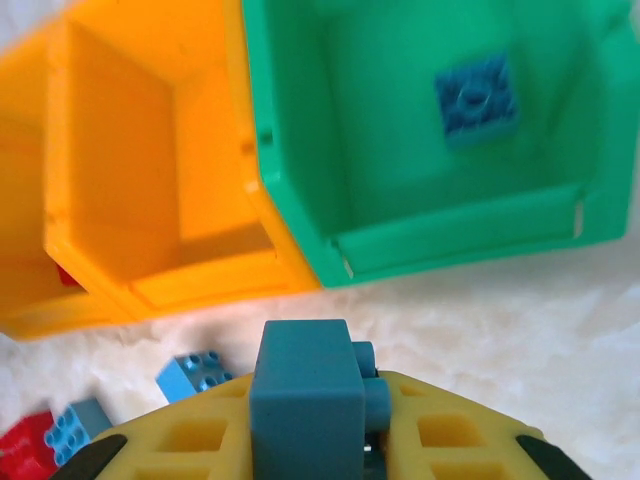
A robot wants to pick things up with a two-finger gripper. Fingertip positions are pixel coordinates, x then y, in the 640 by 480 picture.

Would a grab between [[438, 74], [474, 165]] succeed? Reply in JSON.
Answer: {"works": true}

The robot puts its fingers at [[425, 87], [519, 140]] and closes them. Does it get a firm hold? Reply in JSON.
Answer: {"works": false, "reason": "blocked"}

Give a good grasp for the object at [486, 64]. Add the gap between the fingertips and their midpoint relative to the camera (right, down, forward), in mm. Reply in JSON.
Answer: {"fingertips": [[466, 60], [473, 166]], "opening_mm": 54, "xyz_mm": [73, -64, 190]}

